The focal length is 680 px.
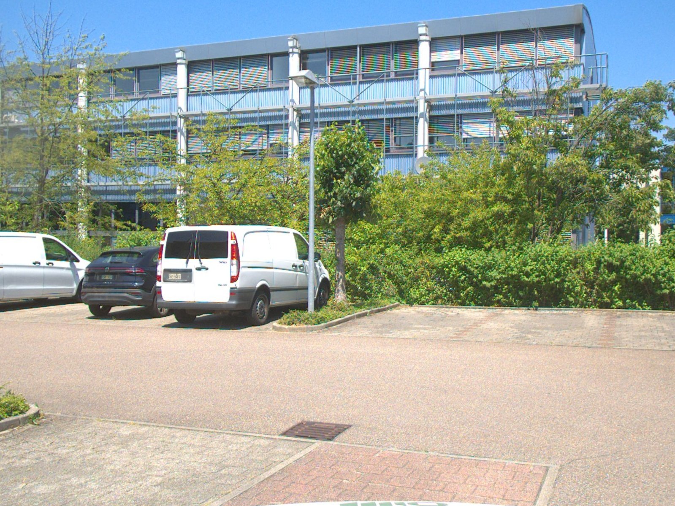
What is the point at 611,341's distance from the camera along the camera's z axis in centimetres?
1038

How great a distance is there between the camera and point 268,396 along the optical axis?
7478 millimetres

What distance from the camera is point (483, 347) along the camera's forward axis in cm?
1011

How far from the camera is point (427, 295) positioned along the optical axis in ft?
54.6

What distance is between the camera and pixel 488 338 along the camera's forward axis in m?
11.0

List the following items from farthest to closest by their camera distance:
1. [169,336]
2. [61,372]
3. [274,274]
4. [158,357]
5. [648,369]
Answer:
[274,274], [169,336], [158,357], [61,372], [648,369]

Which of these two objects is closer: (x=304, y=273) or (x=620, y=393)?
(x=620, y=393)

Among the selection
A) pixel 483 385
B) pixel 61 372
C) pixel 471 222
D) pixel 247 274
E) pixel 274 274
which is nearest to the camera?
pixel 483 385

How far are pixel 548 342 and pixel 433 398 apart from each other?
4.05 metres

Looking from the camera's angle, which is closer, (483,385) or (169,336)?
(483,385)

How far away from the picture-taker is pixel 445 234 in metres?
17.3

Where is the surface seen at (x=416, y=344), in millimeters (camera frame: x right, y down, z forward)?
(1218, 1351, 10524)

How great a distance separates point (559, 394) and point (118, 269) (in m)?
10.2

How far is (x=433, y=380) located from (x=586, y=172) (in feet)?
30.1

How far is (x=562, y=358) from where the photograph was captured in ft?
29.8

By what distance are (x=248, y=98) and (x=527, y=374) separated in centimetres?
2582

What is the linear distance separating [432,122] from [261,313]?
17.2m

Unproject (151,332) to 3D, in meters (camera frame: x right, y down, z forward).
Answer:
(-3.40, 1.39, 12.59)

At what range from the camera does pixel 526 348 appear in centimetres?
997

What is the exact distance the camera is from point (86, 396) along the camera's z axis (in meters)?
7.62

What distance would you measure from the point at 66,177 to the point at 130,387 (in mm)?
23800

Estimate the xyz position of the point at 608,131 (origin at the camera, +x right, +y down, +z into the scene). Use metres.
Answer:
(7.28, -3.12, 18.06)

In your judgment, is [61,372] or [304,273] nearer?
[61,372]
